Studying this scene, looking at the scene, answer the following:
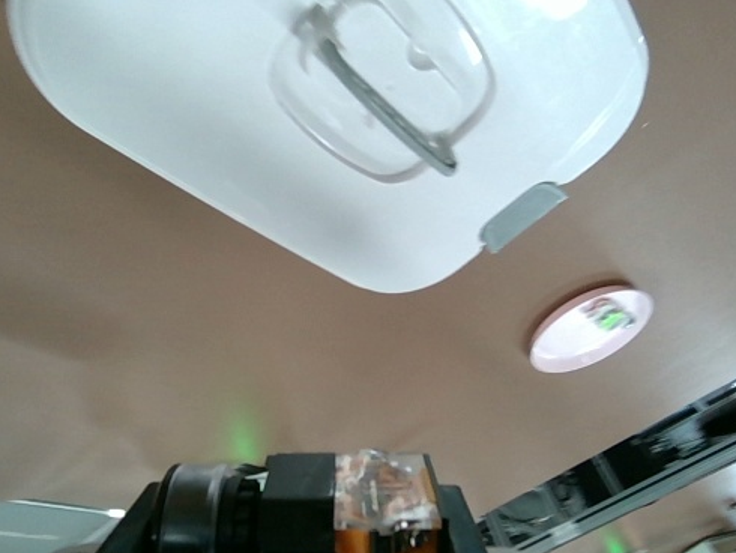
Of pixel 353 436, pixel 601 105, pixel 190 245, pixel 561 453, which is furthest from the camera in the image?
pixel 561 453

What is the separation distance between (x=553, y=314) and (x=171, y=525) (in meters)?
0.748

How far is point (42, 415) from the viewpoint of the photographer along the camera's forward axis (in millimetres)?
659

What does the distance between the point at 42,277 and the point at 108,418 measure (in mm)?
253

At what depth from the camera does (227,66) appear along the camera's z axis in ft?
0.917

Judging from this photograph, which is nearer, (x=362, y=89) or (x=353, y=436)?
(x=362, y=89)

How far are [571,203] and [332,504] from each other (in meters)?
0.602

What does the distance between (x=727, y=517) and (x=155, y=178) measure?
262.1 cm

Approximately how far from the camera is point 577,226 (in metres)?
0.695

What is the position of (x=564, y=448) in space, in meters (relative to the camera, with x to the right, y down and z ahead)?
(0.408, 0.360, 1.213)

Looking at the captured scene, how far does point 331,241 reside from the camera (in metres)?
0.382

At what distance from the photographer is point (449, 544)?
4.82 inches

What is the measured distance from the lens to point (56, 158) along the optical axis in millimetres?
447

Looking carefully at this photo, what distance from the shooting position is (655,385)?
1.113m

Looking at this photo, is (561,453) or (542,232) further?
(561,453)

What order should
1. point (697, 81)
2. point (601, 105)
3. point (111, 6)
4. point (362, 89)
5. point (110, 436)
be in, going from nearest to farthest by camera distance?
point (111, 6)
point (362, 89)
point (601, 105)
point (697, 81)
point (110, 436)

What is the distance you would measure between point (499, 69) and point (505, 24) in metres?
0.025

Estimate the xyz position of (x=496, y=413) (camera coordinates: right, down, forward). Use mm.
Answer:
(220, 237, 1001)

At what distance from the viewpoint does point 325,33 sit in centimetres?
28.2

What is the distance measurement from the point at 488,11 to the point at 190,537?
0.278 meters

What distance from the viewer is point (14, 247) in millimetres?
490

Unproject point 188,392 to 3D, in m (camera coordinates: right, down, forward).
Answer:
(-0.224, 0.146, 0.710)

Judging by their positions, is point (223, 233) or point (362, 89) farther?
point (223, 233)
